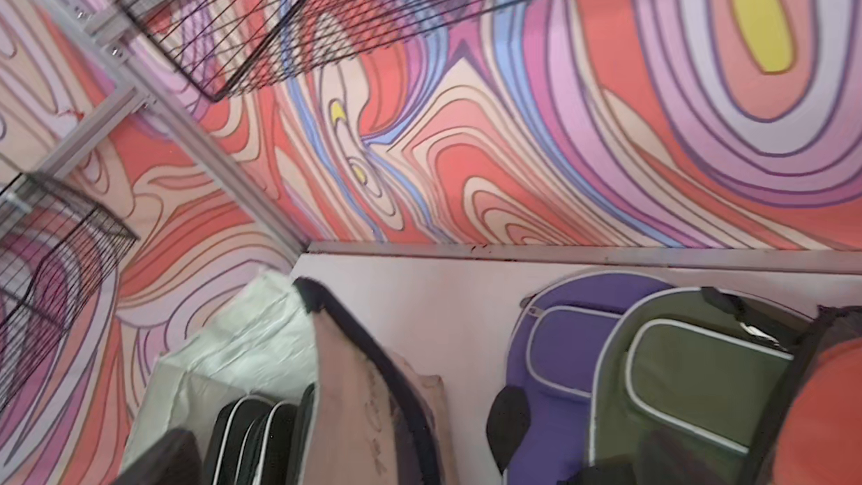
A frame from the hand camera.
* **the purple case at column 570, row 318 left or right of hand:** Right
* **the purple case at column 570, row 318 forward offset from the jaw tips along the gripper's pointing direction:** 0.308 m
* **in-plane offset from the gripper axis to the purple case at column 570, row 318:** Right by 0.154 m, down by 0.233 m
